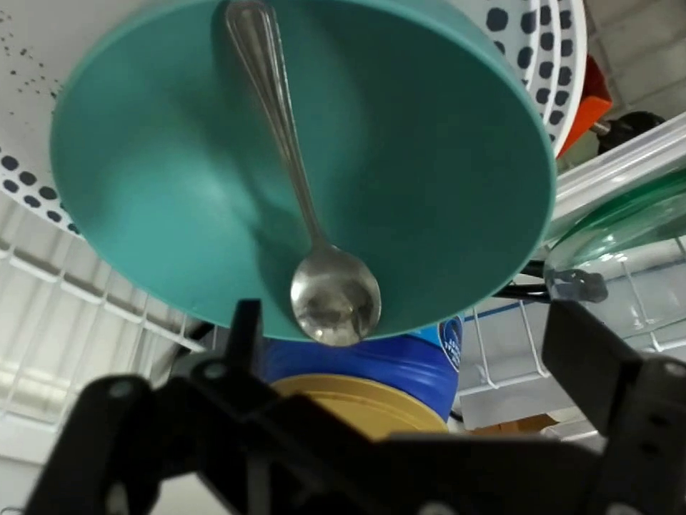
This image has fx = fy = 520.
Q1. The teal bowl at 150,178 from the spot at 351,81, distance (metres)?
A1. 0.10m.

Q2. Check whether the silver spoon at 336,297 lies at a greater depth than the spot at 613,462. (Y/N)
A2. Y.

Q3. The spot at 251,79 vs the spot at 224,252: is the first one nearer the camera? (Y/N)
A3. Y.

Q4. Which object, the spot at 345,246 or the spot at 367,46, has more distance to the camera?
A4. The spot at 345,246.

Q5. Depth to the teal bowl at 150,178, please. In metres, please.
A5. 0.22m.

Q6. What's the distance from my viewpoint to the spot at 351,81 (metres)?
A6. 0.22m.

